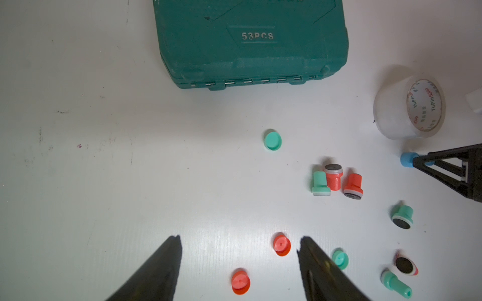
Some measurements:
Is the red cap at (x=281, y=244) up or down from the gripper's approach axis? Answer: down
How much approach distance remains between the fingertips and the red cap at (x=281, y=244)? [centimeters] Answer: 10.5 cm
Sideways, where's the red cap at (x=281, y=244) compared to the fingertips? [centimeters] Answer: right by 6.2 cm
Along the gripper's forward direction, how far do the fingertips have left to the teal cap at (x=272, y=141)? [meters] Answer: 0.172 m
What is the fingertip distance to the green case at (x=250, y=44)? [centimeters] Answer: 19.5 cm
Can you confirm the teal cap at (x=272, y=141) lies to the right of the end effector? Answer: yes
